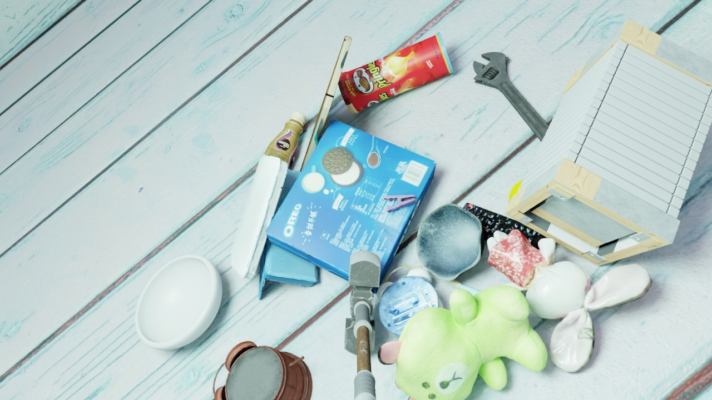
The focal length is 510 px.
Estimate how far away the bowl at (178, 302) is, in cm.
92.3
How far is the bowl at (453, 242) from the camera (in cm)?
75.4
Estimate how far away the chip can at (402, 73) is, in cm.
99.9
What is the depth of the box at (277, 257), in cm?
93.4
